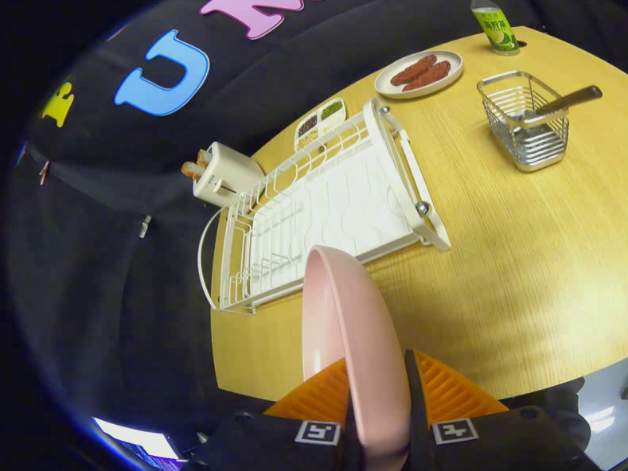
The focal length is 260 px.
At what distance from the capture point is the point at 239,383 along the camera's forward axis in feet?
1.572

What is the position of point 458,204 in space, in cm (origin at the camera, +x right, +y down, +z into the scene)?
(17.1, -4.5, 27.6)

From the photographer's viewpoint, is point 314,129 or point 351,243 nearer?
point 351,243

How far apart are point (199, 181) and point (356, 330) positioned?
61.0cm

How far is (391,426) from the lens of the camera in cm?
6.6

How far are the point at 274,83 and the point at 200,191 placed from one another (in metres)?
0.415

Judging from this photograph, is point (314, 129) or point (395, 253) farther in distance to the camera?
point (314, 129)

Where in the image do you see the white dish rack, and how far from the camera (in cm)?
[325, 208], 43.8 cm

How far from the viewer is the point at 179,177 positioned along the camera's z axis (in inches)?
36.27

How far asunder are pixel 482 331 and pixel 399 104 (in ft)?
1.576

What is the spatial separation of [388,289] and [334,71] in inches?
27.70

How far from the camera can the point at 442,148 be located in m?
0.330

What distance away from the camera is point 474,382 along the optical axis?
0.599ft

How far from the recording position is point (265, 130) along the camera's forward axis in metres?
0.800

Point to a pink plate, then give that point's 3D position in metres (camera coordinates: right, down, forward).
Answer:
[349, 327], at (0.013, 0.042, 0.097)

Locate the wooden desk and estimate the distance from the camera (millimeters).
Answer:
(572, 255), 157 millimeters

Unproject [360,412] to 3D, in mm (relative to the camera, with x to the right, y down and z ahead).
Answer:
(11, 70, 70)

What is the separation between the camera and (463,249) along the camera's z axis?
25.1 centimetres

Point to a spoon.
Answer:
(563,103)

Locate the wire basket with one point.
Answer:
(526,122)

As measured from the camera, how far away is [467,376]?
0.625 ft

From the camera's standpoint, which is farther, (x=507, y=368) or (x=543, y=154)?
(x=543, y=154)
